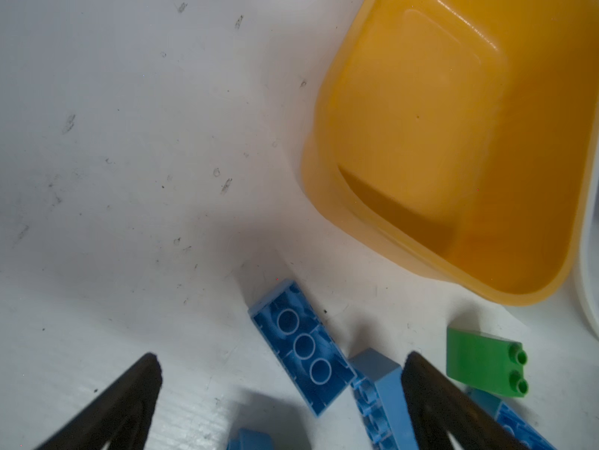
The yellow tub located at (446, 136) lies at a distance from the surface at (485, 174) of about 0.042m.
The actual distance between the upturned blue lego located at (305, 346) and the surface at (423, 129) is close to 0.181m.
Relative to the camera, the upturned blue lego located at (305, 346) sits at a depth of 0.147m.
The 3D distance between the green lego located at (482, 362) and the surface at (141, 99) comes to 0.278m.
